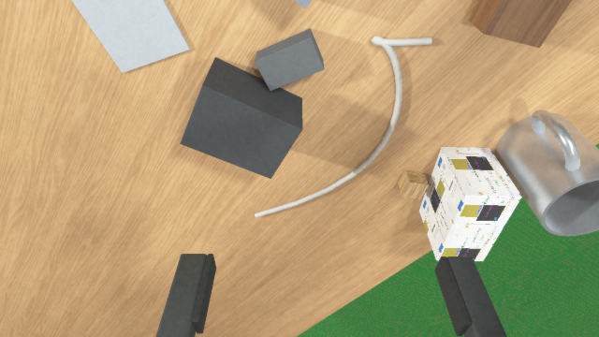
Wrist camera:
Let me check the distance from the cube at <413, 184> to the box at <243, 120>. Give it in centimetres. 20.5 cm
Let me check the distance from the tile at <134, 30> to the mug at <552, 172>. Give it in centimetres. 38.3 cm
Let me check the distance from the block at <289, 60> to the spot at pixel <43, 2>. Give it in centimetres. 20.8 cm
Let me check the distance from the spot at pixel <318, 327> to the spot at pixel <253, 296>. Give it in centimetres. 208.7 cm
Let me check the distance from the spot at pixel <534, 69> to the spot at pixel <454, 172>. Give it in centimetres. 11.8 cm
